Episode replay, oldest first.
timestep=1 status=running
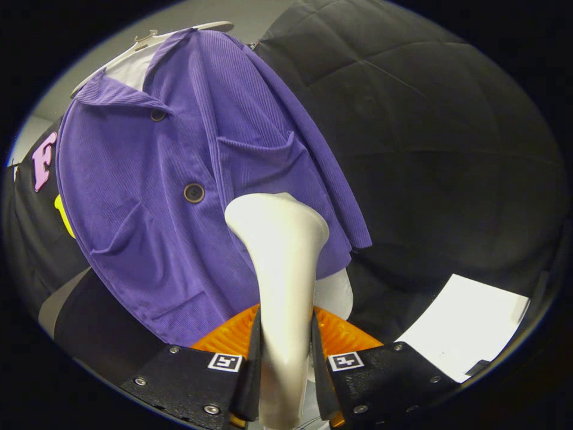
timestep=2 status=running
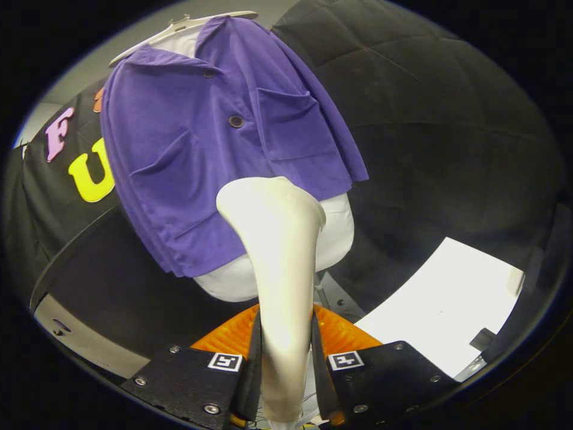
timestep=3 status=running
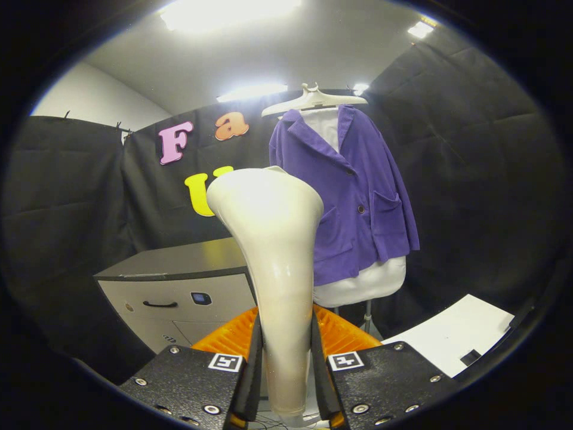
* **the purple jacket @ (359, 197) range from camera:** 0.50 m
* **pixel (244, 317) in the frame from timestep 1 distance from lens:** 0.11 m
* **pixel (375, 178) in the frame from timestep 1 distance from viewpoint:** 0.58 m
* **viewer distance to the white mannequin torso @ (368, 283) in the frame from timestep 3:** 0.50 m
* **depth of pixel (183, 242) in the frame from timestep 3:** 1.01 m
